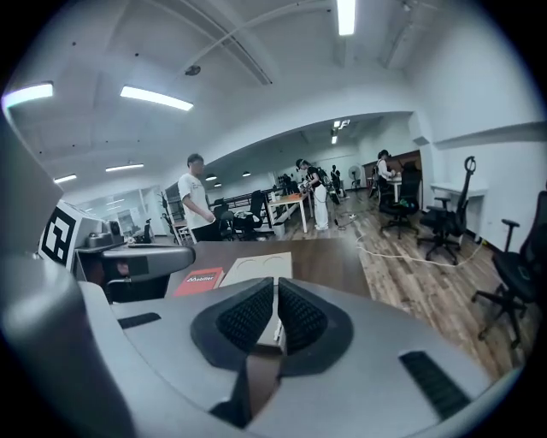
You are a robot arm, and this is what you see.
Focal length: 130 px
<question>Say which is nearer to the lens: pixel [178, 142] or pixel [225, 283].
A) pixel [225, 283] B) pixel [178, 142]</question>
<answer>A)</answer>
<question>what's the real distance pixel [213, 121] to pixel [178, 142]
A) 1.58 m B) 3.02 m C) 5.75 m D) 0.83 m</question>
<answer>A)</answer>
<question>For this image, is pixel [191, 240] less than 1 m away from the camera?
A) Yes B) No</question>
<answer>B)</answer>
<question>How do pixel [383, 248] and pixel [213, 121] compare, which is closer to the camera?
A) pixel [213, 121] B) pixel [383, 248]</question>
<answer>B)</answer>
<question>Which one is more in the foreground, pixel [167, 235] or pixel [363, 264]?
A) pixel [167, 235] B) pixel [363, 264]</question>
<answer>B)</answer>
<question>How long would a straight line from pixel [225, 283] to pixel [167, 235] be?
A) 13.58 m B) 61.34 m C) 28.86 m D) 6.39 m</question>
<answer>D)</answer>
